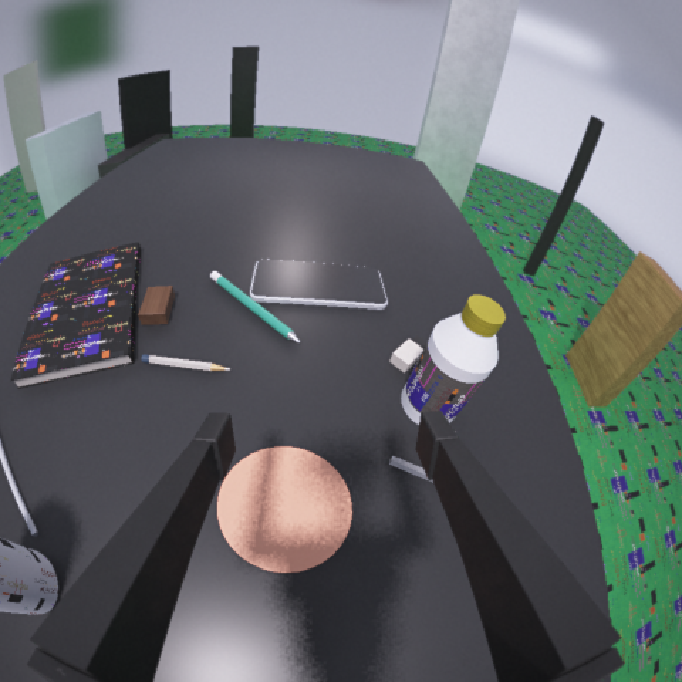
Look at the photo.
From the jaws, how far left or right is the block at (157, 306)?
That's 176 mm left.
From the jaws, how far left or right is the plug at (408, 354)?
That's 82 mm right.
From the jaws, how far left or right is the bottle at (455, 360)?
That's 91 mm right.
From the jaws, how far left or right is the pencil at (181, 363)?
That's 132 mm left.
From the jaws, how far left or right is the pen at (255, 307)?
That's 74 mm left.
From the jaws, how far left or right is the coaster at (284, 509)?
That's 28 mm left.
